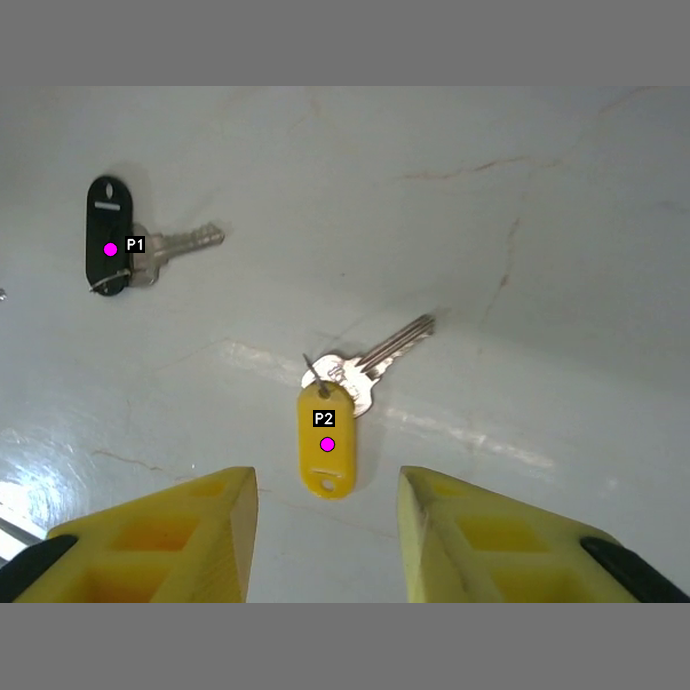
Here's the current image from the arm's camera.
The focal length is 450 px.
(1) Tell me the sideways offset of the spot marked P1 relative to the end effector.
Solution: left by 0.088 m
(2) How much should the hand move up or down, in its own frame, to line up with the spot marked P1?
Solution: up by 0.020 m
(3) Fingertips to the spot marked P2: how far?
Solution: 0.074 m
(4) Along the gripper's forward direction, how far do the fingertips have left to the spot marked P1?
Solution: 0.106 m
